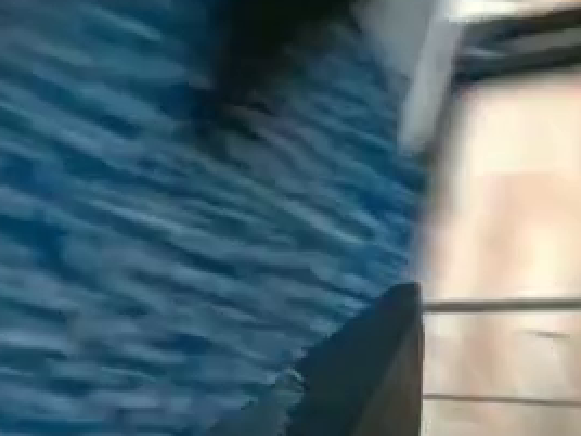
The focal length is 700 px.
The difference in camera distance, point <538, 202> minus point <291, 406>, is 48.2 cm.
Relative to the camera, point <460, 33> sits at a depth of 71.4 cm.
The image puts point <478, 124> at a depth of 64.2 cm.
Seen from the camera, point <556, 98> lies at a depth of 60.4 cm.
From the viewpoint of this photo, point <480, 79> is 67.4 cm away.
In camera coordinates, point <467, 79> has a depth of 67.8 cm.
